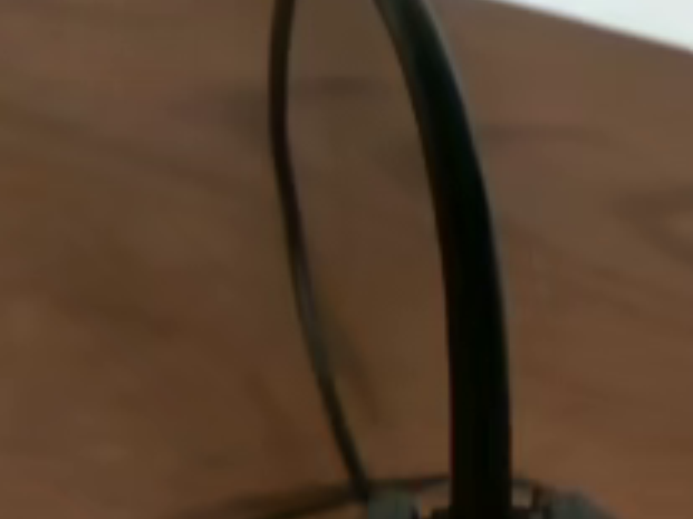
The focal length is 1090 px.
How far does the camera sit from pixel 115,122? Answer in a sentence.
Measured from the camera, pixel 115,122 is 0.486 m away.
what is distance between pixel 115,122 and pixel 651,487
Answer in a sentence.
The real-world distance between pixel 115,122 and pixel 651,487 is approximately 0.279 m.
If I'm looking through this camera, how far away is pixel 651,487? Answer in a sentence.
The distance from the camera to pixel 651,487 is 0.457 m.
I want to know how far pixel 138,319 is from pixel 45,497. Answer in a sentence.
The estimated distance from pixel 45,497 to pixel 138,319 is 0.075 m.
